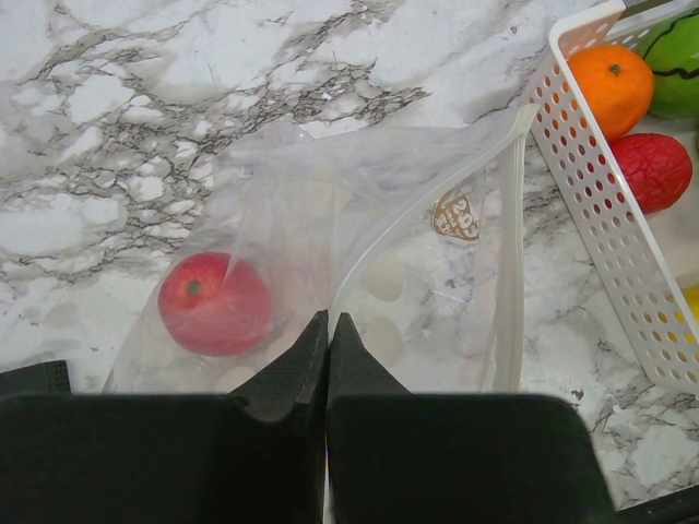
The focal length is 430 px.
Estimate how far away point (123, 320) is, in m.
0.347
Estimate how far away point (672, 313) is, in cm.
28.1
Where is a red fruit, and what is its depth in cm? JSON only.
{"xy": [653, 161], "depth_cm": 30.9}
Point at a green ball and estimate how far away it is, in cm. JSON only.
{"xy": [668, 49], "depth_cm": 31.7}
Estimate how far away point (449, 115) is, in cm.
37.8
